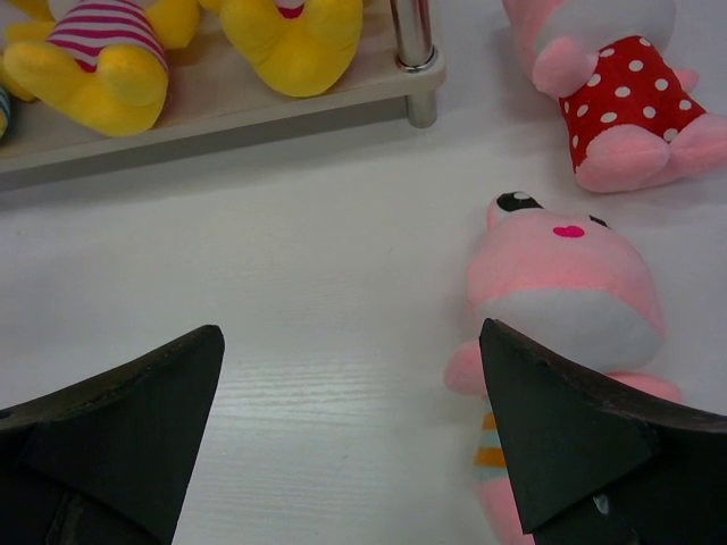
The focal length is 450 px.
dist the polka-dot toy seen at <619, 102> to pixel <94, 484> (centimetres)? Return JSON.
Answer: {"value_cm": 31.7}
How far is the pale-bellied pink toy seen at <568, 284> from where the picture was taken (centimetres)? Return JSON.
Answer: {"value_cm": 21.7}
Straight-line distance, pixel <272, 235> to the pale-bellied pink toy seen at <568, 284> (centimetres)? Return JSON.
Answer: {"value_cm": 23.5}
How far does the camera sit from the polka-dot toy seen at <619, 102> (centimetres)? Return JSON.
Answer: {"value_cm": 27.4}
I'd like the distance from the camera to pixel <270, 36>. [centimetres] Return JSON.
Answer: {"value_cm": 27.6}
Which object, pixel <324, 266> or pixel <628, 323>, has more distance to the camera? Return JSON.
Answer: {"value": "pixel <324, 266>"}
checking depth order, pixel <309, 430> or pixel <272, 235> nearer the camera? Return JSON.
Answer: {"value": "pixel <309, 430>"}
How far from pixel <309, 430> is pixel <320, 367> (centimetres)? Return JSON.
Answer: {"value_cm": 4.4}
